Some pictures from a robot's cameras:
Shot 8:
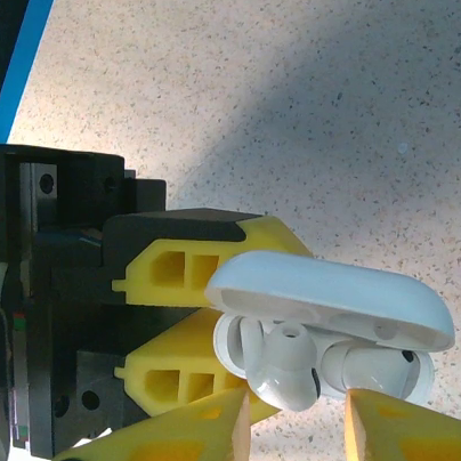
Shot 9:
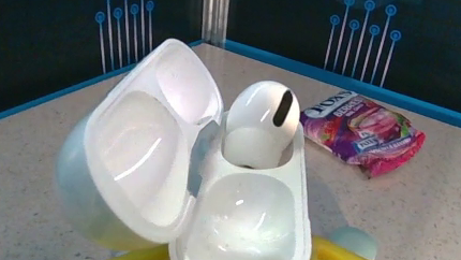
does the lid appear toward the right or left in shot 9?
left
